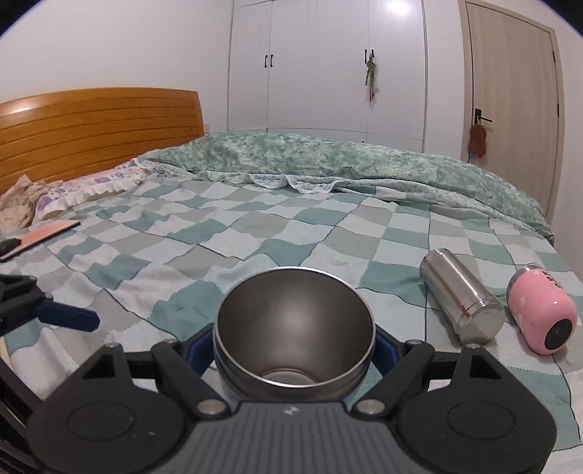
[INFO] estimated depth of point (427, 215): 647 mm.
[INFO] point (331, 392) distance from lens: 95 mm.
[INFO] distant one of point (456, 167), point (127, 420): Point (456, 167).
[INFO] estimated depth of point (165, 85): 1425 mm.
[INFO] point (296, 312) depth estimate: 144 mm.
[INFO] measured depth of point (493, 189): 692 mm.
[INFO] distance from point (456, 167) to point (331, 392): 957 mm.
